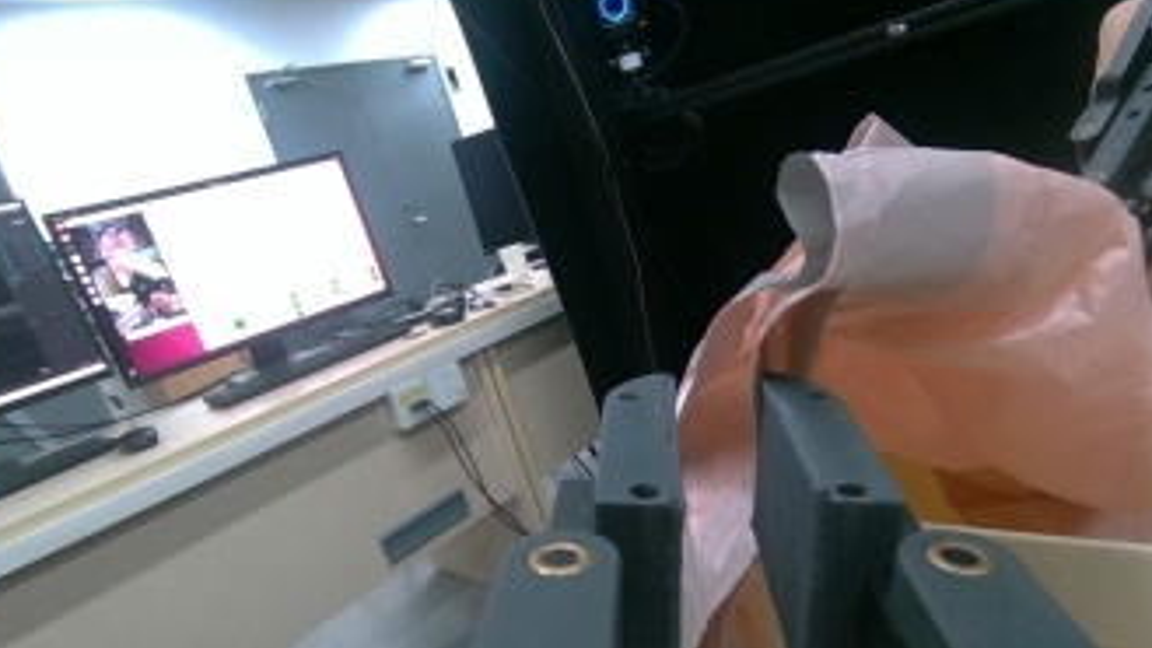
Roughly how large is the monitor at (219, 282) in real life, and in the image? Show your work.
Physical span ≈ 58.7 cm
Edges: (93, 309), (374, 249)
Span in the image = √((374 − 93)² + (309 − 249)²) = 287 px
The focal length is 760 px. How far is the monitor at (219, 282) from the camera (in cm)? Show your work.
Depth = focal length × physical span / span in the image = 760 × 58.7 / 287 = 155.4 cm
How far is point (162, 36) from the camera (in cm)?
411.0
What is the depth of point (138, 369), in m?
1.491
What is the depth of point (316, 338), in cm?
186.8
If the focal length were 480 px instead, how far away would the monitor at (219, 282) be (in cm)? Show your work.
Depth = focal length × physical span / span in the image = 480 × 58.7 / 287 = 98.2 cm
